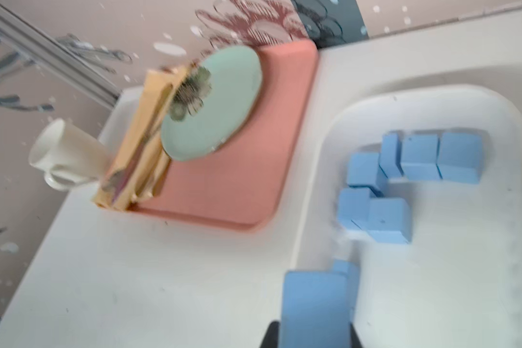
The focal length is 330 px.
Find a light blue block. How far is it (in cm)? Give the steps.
Location: (365, 174)
Edges: (348, 164), (386, 177)
Apparent span = √((386 - 348)² + (177 - 164)²) = 40 px
True span ≈ 3.7 cm
Depth = focal length × true span / apparent span = 330 × 3.7 / 40 = 30.5 cm
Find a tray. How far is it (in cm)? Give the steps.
Location: (221, 190)
Edges: (193, 223), (315, 70)
Apparent span = √((315 - 193)² + (223 - 70)²) = 196 px
True span ≈ 24.8 cm
Depth = focal length × true span / apparent span = 330 × 24.8 / 196 = 41.8 cm
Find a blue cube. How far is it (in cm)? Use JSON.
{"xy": [462, 144], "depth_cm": 27.0}
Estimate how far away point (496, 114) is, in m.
0.248
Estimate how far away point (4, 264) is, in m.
0.616
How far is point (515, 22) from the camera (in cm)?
33.6
